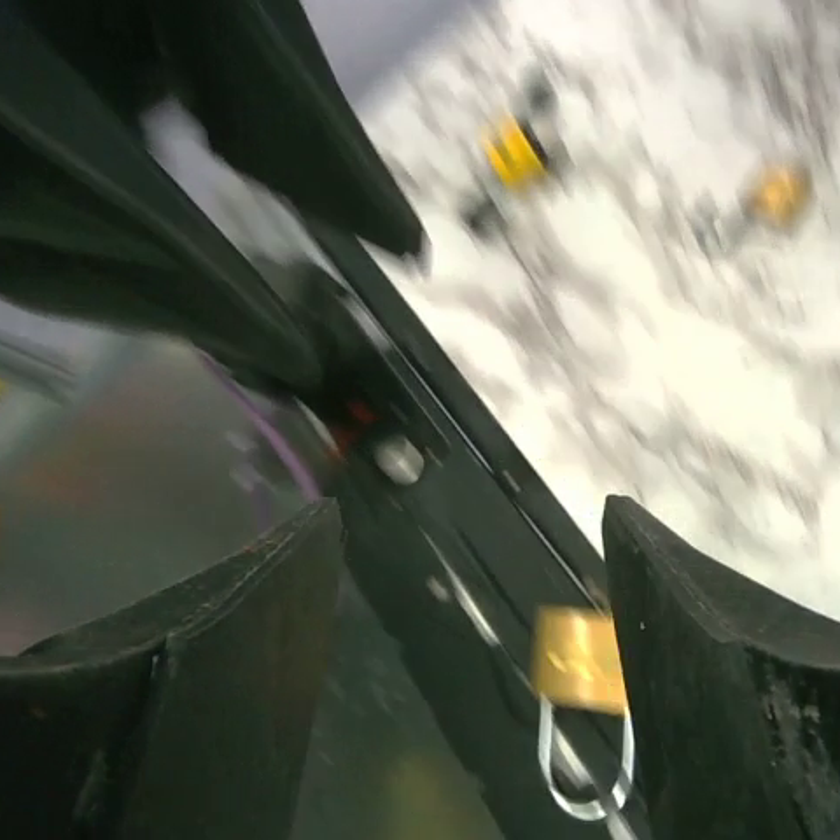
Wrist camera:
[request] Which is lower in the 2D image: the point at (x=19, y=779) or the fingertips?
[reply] The point at (x=19, y=779).
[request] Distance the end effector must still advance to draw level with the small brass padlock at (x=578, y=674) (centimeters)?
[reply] 6.2cm.
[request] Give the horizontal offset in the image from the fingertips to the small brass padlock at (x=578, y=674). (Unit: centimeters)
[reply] Right by 5.1cm.
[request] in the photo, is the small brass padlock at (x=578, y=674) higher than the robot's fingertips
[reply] No.
